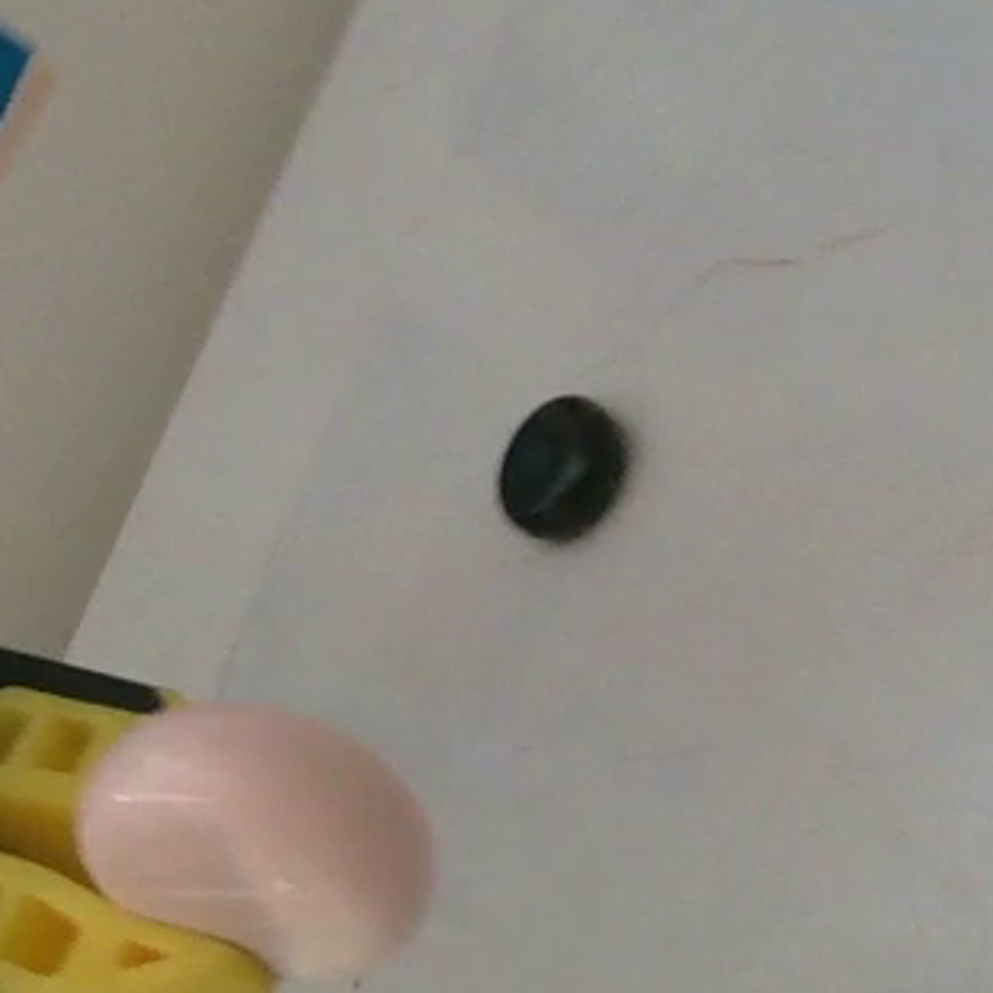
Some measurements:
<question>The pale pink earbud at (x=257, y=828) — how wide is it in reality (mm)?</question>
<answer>~32 mm</answer>
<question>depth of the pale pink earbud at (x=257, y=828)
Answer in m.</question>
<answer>~0.159 m</answer>
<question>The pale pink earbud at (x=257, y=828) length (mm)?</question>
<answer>~47 mm</answer>
